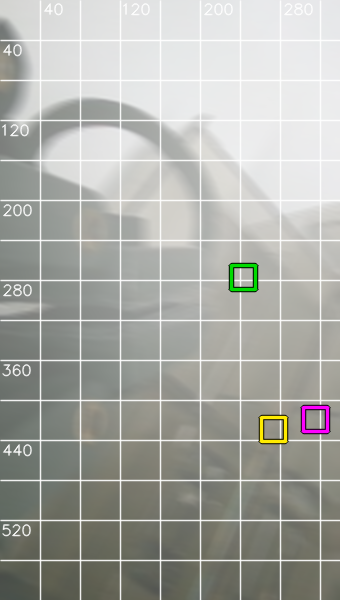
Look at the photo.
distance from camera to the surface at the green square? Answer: Around 21.7 cm.
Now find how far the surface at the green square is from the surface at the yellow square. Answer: Somewhere around 9.2 cm.
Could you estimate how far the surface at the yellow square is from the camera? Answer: Roughly 13.6 cm from the viewpoint.
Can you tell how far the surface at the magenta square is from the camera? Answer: The camera is 12.7 cm from the surface at the magenta square.
